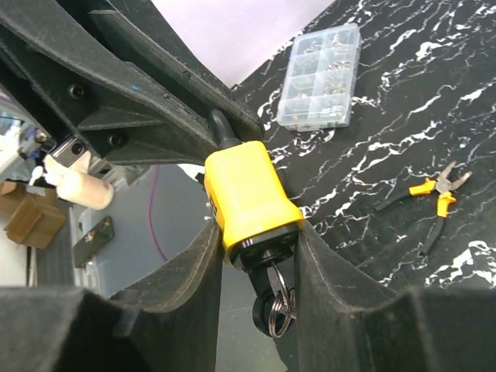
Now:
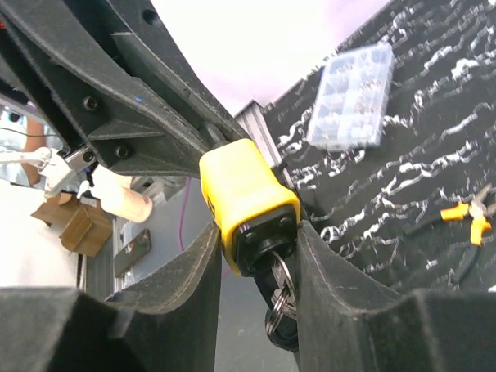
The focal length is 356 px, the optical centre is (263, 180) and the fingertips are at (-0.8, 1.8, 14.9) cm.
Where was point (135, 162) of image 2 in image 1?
[130, 150]
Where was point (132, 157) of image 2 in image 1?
[126, 145]
